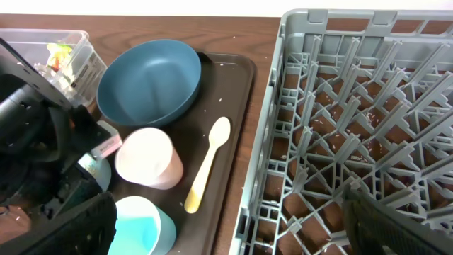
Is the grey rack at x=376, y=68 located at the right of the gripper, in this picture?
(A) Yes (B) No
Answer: A
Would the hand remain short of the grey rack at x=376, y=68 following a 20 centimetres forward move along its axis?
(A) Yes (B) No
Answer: A
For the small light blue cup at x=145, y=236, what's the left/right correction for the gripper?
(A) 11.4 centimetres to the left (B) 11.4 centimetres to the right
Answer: A
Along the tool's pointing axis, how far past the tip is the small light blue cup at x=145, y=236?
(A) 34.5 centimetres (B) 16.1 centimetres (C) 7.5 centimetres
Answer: B
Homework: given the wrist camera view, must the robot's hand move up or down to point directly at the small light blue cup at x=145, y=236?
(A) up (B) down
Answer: B
